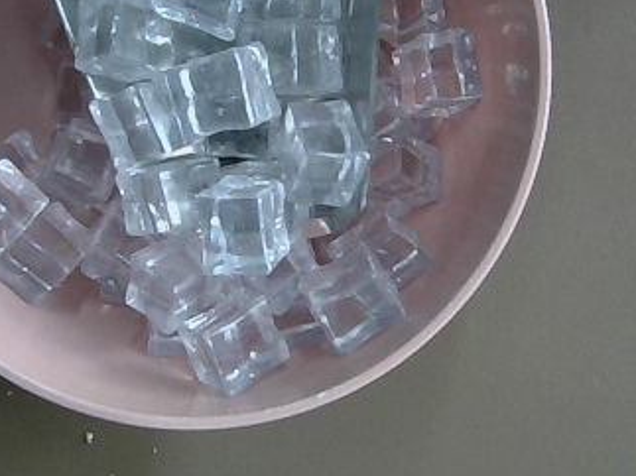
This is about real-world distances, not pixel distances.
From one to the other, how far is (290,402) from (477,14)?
13.4cm

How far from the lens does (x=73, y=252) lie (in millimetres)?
293

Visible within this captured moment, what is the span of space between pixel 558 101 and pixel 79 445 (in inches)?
8.93

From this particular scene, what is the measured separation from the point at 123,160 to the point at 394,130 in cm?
9.1

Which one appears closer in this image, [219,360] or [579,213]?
[219,360]

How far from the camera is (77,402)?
0.835 feet

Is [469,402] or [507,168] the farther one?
[469,402]

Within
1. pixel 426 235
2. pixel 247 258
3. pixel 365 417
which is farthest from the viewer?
pixel 365 417

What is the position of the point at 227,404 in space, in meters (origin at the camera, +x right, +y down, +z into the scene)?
(-0.026, 0.048, 0.265)

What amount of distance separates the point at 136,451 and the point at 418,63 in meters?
0.181

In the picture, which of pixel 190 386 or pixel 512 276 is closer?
pixel 190 386

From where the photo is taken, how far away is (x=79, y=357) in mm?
282

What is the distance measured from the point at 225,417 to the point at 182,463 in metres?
0.105

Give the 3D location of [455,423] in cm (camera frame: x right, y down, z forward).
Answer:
(5.3, 7.2, 35.2)

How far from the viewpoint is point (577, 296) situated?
353 millimetres

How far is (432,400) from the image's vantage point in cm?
35.2

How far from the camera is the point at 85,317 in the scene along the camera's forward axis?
304 millimetres

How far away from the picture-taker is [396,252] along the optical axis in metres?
0.287

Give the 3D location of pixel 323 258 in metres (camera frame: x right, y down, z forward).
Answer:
(0.002, 0.007, 0.287)

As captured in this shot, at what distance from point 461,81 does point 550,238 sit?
0.087 m

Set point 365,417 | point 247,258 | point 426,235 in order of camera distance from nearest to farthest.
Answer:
point 247,258, point 426,235, point 365,417

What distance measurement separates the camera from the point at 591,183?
13.86 inches

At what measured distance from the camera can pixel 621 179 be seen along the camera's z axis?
1.156ft
